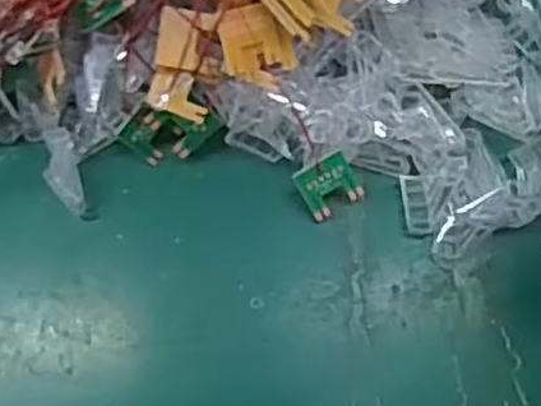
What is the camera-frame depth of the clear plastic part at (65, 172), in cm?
35.9
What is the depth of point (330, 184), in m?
0.365
